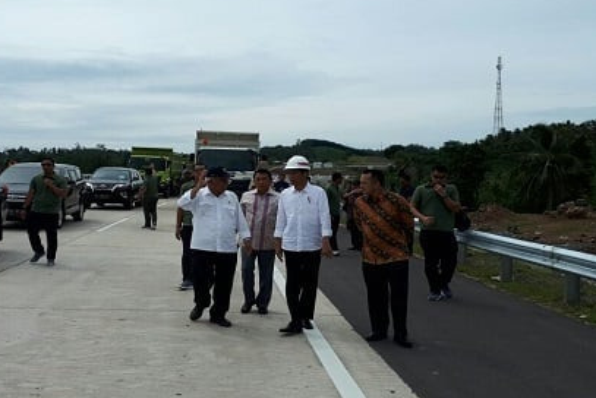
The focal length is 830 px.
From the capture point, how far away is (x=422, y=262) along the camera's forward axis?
15687mm

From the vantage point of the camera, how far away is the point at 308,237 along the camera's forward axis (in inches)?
335

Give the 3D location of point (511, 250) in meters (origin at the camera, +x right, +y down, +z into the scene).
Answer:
(3.10, 0.75, 12.22)

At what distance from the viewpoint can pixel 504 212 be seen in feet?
128

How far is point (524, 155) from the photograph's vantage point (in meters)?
56.9

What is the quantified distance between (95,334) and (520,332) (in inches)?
171

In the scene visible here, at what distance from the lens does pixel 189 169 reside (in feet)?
48.0

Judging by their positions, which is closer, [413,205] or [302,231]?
[302,231]

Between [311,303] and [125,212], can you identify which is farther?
[125,212]

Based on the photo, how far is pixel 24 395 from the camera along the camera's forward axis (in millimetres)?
5863

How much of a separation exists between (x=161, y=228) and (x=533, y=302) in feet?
44.0

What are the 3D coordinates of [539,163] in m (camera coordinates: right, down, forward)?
(16.01, -2.39, 55.88)

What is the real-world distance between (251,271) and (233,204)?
44.1 inches

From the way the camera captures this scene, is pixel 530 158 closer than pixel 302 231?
No

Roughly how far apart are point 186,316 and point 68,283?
3.05 meters

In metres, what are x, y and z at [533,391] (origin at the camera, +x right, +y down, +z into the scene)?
(1.80, 1.47, 6.46)

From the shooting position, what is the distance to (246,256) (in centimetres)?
961

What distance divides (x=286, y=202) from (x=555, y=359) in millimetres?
3009

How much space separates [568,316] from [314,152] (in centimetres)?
5076

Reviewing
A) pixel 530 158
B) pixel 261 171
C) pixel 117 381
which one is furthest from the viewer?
pixel 530 158

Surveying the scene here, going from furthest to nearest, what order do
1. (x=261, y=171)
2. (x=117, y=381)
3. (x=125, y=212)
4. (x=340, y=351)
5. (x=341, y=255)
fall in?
(x=125, y=212)
(x=341, y=255)
(x=261, y=171)
(x=340, y=351)
(x=117, y=381)

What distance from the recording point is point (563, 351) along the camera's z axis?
7914mm

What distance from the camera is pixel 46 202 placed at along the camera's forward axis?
526 inches
